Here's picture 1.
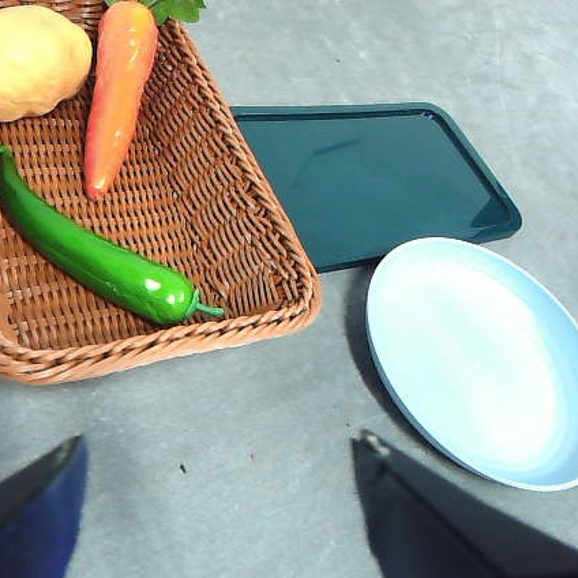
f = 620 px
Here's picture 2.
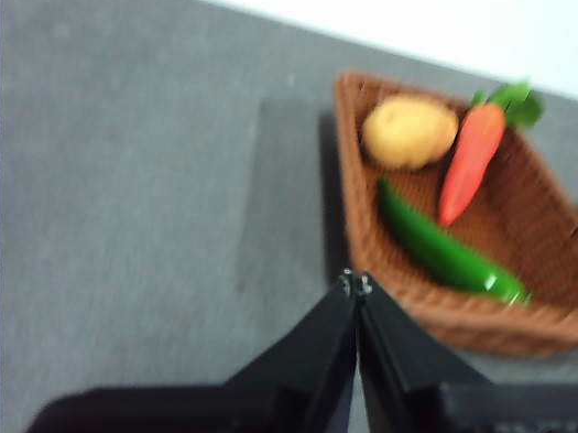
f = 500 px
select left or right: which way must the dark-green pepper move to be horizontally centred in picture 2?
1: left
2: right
1: left
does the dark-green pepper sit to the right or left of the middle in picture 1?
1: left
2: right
1: left
